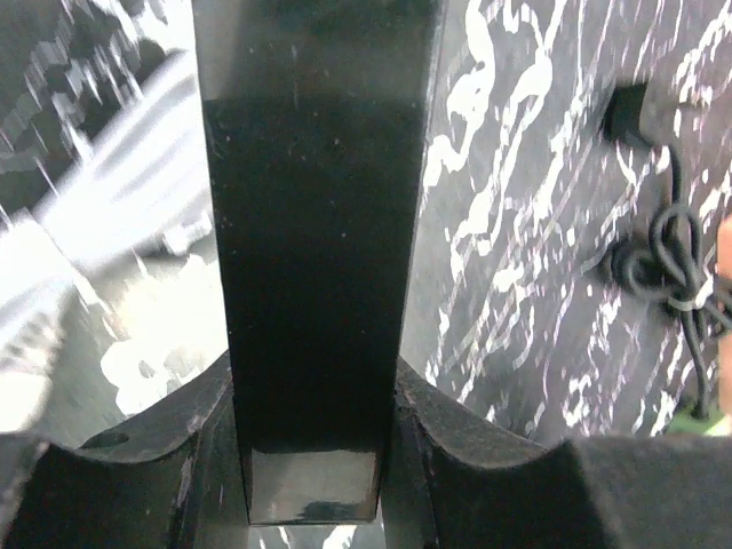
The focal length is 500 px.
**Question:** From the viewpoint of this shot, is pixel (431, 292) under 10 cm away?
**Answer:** No

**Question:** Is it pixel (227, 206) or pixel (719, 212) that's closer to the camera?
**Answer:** Pixel (227, 206)

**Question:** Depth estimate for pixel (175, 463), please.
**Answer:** About 6.0 cm

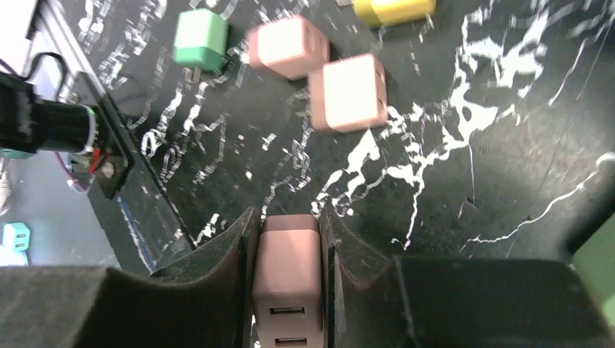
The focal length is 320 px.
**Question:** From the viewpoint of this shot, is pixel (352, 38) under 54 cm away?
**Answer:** Yes

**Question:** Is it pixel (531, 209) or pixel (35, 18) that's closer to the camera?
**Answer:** Pixel (531, 209)

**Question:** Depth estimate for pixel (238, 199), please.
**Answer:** About 27.6 cm

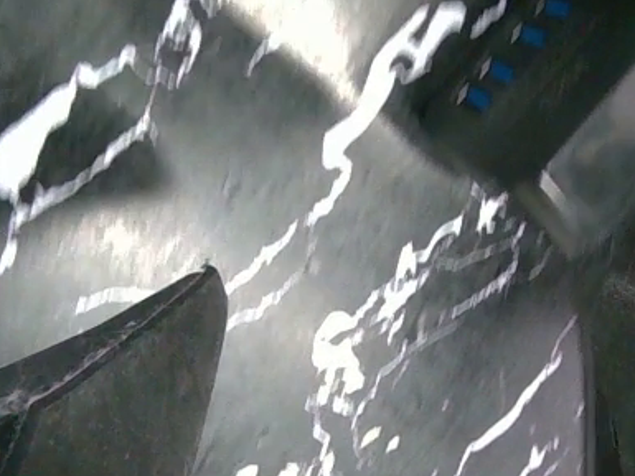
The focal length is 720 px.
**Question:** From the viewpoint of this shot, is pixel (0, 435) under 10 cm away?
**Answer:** Yes

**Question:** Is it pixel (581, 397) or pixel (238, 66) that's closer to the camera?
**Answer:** Pixel (238, 66)

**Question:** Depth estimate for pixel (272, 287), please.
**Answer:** About 19.6 cm

